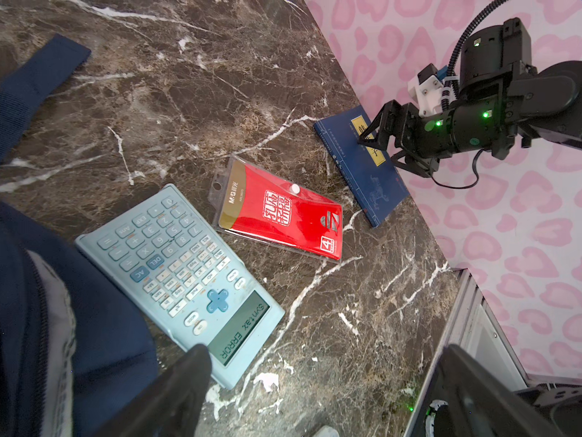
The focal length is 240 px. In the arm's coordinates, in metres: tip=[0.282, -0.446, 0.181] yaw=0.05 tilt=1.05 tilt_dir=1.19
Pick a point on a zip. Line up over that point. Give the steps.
Zip: pixel (40, 380)
Spot straight below the gripper: (208, 349)
Offset right in the image ≈ -0.088 m
Offset up in the image ≈ -0.008 m
Image right, in the arm's axes = (cos(yaw), sin(yaw)) = (cos(0.05), sin(0.05)) = (0.999, 0.050)
Image up, in the arm's axes = (-sin(yaw), cos(yaw)) = (-0.050, 0.999)
Move = offset right * image right + offset up * image up = -0.088 * (0.999, 0.050) + (-0.008) * (-0.050, 0.999) = (-0.088, -0.012) m
Goal = tip + move = (0.282, -0.446) + (-0.088, -0.012) = (0.194, -0.458) m
Distance to move = sqrt((-0.088)^2 + (-0.012)^2) = 0.089 m
Lined up before the move (within 0.02 m)? 0.089 >= 0.02, so no
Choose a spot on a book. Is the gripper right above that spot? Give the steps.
Book: pixel (365, 166)
Spot straight below the gripper: (208, 349)
Offset right in the image ≈ 0.205 m
Offset up in the image ≈ 0.263 m
Image right, in the arm's axes = (cos(yaw), sin(yaw)) = (cos(0.05), sin(0.05)) = (0.999, 0.050)
Image up, in the arm's axes = (-sin(yaw), cos(yaw)) = (-0.050, 0.999)
Move = offset right * image right + offset up * image up = 0.205 * (0.999, 0.050) + 0.263 * (-0.050, 0.999) = (0.192, 0.273) m
Goal = tip + move = (0.282, -0.446) + (0.192, 0.273) = (0.474, -0.173) m
Distance to move = sqrt(0.192^2 + 0.273^2) = 0.334 m
Lined up (within 0.02 m)? 0.334 >= 0.02, so no
